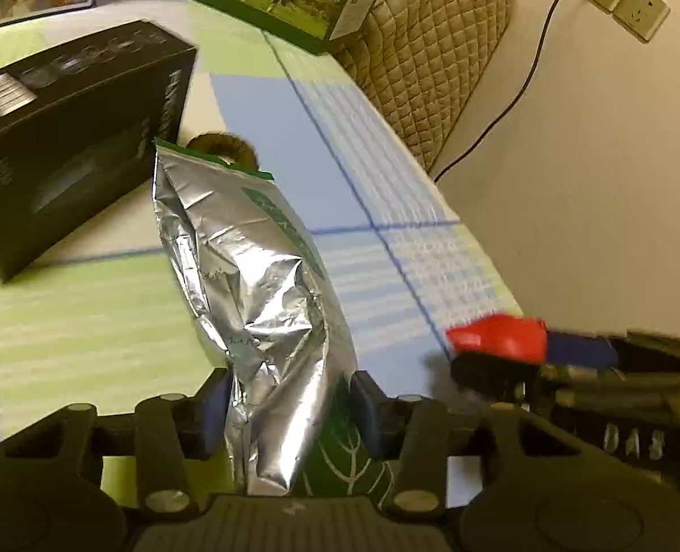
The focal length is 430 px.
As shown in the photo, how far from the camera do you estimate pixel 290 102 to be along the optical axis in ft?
1.063

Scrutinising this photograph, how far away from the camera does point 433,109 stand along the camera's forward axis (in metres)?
0.782

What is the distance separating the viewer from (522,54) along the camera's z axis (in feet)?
2.283

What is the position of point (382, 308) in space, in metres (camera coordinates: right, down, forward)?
(0.024, 0.018, 0.236)

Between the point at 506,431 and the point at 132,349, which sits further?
the point at 132,349

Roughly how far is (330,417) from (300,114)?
25.5 cm

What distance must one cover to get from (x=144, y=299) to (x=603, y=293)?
75.3 cm

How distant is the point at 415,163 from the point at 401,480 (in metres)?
0.315

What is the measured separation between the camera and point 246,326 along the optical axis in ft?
0.452

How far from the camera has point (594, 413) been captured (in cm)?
10.5

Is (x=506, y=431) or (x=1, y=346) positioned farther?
(x=1, y=346)

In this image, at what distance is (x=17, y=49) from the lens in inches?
9.23

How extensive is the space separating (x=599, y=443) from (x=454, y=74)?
2.556ft

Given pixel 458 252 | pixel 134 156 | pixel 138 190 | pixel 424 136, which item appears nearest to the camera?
pixel 134 156

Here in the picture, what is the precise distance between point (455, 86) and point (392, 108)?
0.499 feet

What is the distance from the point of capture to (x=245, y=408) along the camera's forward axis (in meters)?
0.128

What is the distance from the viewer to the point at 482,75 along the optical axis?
782mm

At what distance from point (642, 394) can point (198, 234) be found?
0.167 metres

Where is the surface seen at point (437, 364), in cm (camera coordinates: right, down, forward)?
(5.5, 4.9, 22.9)

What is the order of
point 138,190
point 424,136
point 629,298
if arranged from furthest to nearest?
1. point 424,136
2. point 629,298
3. point 138,190

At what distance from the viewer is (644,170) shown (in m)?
0.562

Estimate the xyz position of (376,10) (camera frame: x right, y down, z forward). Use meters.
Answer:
(0.065, -0.395, 0.545)

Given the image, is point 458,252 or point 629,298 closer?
point 458,252
